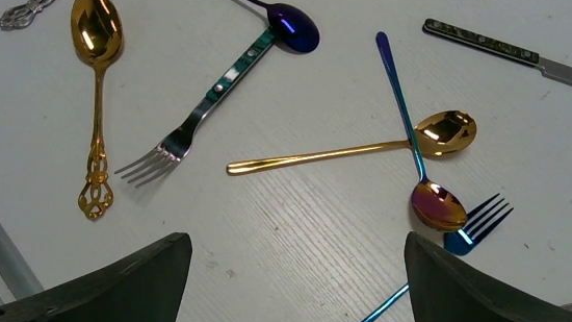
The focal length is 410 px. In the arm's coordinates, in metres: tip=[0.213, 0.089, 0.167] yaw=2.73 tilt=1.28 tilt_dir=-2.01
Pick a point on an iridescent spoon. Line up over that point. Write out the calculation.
Iridescent spoon: pixel (296, 30)
Spot straight below the gripper: (286, 306)
Error right in the image ~ 0.001 m
Error up in the image ~ 0.243 m
Image right, in the arm's axes = (cos(yaw), sin(yaw)) = (cos(2.73), sin(2.73)) = (-0.916, 0.400)
Image up, in the arm's axes = (-sin(yaw), cos(yaw)) = (-0.400, -0.916)
Move = error right * image right + error up * image up = 0.001 * (-0.916, 0.400) + 0.243 * (-0.400, -0.916) = (-0.098, -0.222) m
New position = tip + move = (0.213, 0.089) + (-0.098, -0.222) = (0.115, -0.133) m
Distance to move = sqrt((-0.098)**2 + (-0.222)**2) = 0.243 m
Already lined up (within 0.02 m)? 0.243 >= 0.02, so no
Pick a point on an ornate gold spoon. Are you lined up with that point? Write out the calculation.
Ornate gold spoon: pixel (96, 20)
Spot straight below the gripper: (286, 306)
Error right in the image ~ -0.170 m
Error up in the image ~ 0.228 m
Image right, in the arm's axes = (cos(yaw), sin(yaw)) = (cos(2.73), sin(2.73)) = (-0.916, 0.400)
Image up, in the arm's axes = (-sin(yaw), cos(yaw)) = (-0.400, -0.916)
Move = error right * image right + error up * image up = -0.170 * (-0.916, 0.400) + 0.228 * (-0.400, -0.916) = (0.065, -0.277) m
New position = tip + move = (0.213, 0.089) + (0.065, -0.277) = (0.278, -0.188) m
Distance to move = sqrt(0.065**2 + (-0.277)**2) = 0.285 m
Lined up (within 0.02 m)? 0.285 >= 0.02, so no
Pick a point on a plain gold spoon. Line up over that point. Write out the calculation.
Plain gold spoon: pixel (446, 132)
Spot straight below the gripper: (286, 306)
Error right in the image ~ 0.126 m
Error up in the image ~ 0.138 m
Image right, in the arm's axes = (cos(yaw), sin(yaw)) = (cos(2.73), sin(2.73)) = (-0.916, 0.400)
Image up, in the arm's axes = (-sin(yaw), cos(yaw)) = (-0.400, -0.916)
Move = error right * image right + error up * image up = 0.126 * (-0.916, 0.400) + 0.138 * (-0.400, -0.916) = (-0.171, -0.076) m
New position = tip + move = (0.213, 0.089) + (-0.171, -0.076) = (0.042, 0.013) m
Distance to move = sqrt((-0.171)**2 + (-0.076)**2) = 0.187 m
Already lined up (within 0.02 m)? 0.187 >= 0.02, so no
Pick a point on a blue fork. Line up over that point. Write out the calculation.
Blue fork: pixel (461, 242)
Spot straight below the gripper: (286, 306)
Error right in the image ~ 0.133 m
Error up in the image ~ 0.049 m
Image right, in the arm's axes = (cos(yaw), sin(yaw)) = (cos(2.73), sin(2.73)) = (-0.916, 0.400)
Image up, in the arm's axes = (-sin(yaw), cos(yaw)) = (-0.400, -0.916)
Move = error right * image right + error up * image up = 0.133 * (-0.916, 0.400) + 0.049 * (-0.400, -0.916) = (-0.141, 0.008) m
New position = tip + move = (0.213, 0.089) + (-0.141, 0.008) = (0.072, 0.097) m
Distance to move = sqrt((-0.141)**2 + 0.008**2) = 0.141 m
Already lined up (within 0.02 m)? 0.141 >= 0.02, so no
